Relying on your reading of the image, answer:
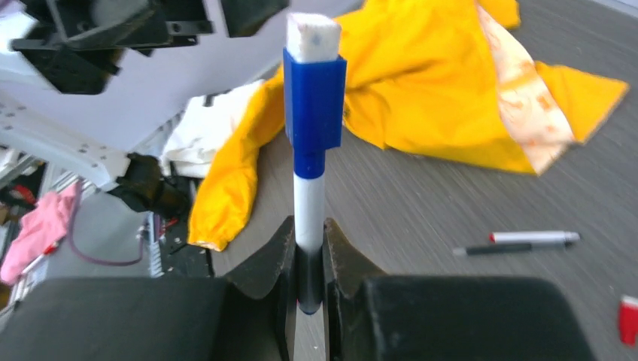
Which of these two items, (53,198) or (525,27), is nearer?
(525,27)

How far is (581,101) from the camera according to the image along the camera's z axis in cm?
38.9

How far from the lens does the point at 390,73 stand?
48.8 centimetres

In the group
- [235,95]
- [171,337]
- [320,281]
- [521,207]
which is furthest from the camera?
[235,95]

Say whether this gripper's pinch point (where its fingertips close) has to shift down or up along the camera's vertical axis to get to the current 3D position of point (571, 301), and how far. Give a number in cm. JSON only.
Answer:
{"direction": "down", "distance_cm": 9.7}

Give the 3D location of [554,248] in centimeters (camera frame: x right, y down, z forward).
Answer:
(25.5, 6.8, 34.3)

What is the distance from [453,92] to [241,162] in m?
0.362

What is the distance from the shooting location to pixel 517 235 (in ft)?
1.185

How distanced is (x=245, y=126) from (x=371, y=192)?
252mm

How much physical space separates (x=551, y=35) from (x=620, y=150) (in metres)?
0.205

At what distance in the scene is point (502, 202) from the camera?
389 mm

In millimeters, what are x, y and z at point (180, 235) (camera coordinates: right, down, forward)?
(-256, 96, 616)

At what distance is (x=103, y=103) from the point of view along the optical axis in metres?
0.771

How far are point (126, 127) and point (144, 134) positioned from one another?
48 millimetres

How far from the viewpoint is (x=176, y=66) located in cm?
77.5

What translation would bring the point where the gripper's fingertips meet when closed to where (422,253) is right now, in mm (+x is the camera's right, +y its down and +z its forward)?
(136, 67, 255)

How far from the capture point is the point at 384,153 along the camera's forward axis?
1.642 ft

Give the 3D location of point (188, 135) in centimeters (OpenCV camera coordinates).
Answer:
(-28.6, -11.0, 73.5)

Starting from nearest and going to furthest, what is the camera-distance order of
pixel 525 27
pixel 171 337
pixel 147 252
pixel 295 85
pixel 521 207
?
pixel 171 337
pixel 295 85
pixel 521 207
pixel 525 27
pixel 147 252

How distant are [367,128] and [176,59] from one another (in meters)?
0.522

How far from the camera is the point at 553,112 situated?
383 millimetres

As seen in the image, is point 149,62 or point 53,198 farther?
point 53,198

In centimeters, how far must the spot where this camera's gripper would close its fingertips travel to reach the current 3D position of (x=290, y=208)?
38.8

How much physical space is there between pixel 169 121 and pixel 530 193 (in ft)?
2.692

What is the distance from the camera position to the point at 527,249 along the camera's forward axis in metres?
0.351

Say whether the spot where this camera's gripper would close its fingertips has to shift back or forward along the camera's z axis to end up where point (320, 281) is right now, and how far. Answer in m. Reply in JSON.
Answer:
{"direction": "back", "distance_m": 0.040}

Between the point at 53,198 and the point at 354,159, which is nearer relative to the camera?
the point at 354,159
